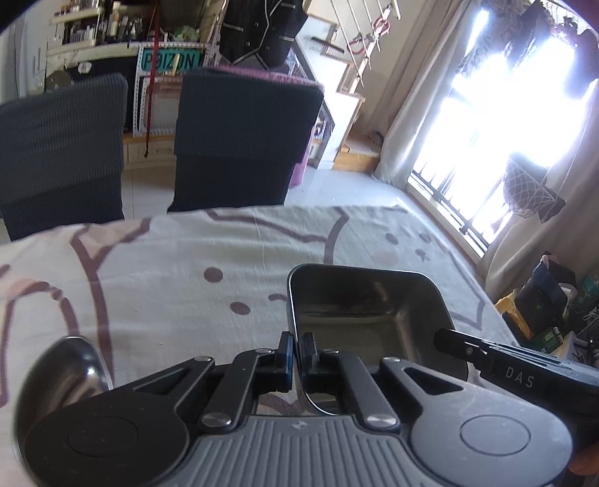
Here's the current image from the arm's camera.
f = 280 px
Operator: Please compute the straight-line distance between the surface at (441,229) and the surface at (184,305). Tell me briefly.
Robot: Roughly 2.41 m in a straight line.
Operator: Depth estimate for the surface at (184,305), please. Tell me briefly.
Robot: It's 0.23 m away.
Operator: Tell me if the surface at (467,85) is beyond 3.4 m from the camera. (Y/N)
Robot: N.
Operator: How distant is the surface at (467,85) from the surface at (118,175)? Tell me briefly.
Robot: Straight line: 2.50 m.
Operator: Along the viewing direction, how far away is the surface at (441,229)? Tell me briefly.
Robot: It's roughly 2.19 m from the lens.
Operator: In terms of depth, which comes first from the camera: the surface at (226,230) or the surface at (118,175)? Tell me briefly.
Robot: The surface at (226,230) is closer.
